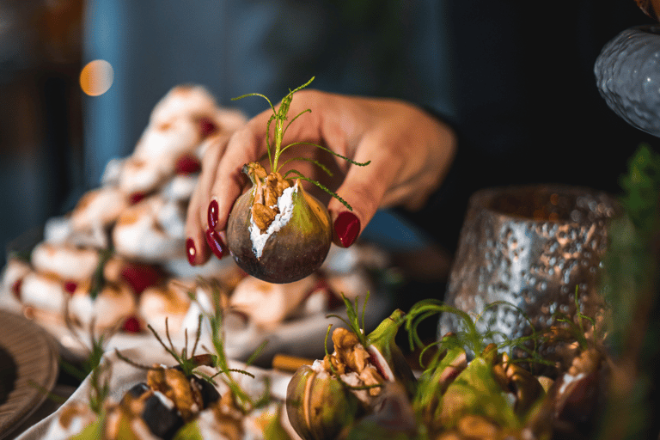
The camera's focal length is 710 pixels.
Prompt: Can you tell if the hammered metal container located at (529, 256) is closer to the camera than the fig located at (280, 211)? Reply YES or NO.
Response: NO.

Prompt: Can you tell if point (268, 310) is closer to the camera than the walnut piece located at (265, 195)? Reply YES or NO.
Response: NO.

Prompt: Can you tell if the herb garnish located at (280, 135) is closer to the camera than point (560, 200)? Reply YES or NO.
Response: YES.

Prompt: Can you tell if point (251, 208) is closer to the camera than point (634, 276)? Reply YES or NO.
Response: NO.

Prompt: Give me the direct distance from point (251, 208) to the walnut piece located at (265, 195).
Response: 8 mm.

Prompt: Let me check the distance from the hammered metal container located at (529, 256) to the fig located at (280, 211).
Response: 148 mm.

